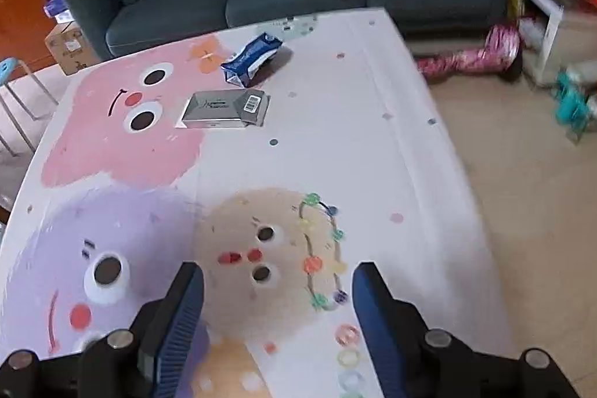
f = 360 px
Q: How long would a straight line from the blue packet at (252, 58) to the flattened grey carton at (225, 109) be in centimeters? Leave out the unit.
A: 9.2
Q: How long do you think the flattened grey carton is in centimeters? Leave out the unit.
A: 11.4
